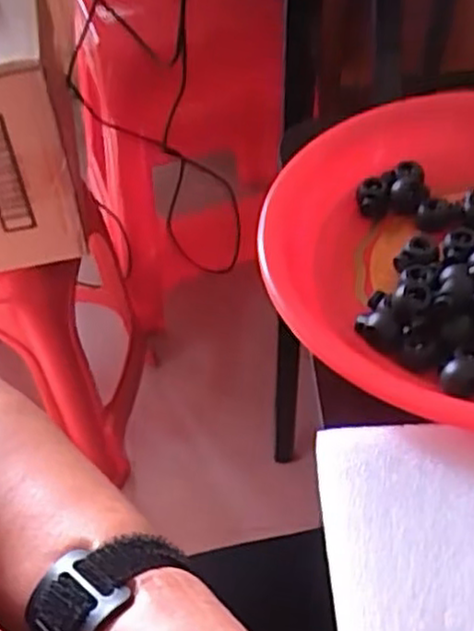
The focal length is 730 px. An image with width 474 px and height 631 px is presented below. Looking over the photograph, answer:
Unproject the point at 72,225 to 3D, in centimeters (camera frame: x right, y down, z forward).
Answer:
(-18.7, -9.7, 85.2)

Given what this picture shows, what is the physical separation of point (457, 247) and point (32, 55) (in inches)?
19.56

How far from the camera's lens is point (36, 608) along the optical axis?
237 mm

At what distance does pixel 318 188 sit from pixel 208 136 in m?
1.108

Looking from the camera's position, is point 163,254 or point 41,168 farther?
point 163,254

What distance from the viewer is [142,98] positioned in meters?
0.999

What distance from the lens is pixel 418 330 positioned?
34.0 cm

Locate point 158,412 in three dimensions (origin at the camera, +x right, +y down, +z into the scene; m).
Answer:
(-0.136, 0.169, 1.243)

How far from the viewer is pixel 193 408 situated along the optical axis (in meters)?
1.245

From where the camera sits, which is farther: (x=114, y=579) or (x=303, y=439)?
(x=303, y=439)

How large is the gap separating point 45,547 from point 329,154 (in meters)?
0.270

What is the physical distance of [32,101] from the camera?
0.715 meters

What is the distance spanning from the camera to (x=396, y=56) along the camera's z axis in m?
0.793

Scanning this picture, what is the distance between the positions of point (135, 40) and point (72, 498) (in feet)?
2.624

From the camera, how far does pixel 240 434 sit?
1.208 meters

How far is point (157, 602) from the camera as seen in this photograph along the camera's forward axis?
0.738ft

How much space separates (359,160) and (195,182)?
778 mm

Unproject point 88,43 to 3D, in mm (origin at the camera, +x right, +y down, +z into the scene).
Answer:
(-218, -380, 1135)

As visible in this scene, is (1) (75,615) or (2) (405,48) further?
(2) (405,48)

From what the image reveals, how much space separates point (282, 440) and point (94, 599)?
953 millimetres

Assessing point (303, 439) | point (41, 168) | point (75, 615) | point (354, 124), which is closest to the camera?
point (75, 615)

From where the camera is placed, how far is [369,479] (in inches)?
11.56

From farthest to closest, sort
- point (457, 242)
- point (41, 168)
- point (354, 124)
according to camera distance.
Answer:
point (41, 168) > point (354, 124) > point (457, 242)
